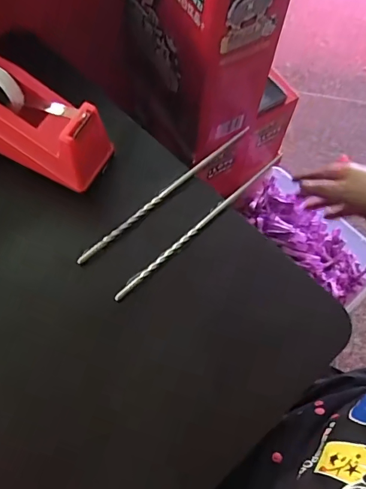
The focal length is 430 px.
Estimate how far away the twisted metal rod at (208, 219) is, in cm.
40.4
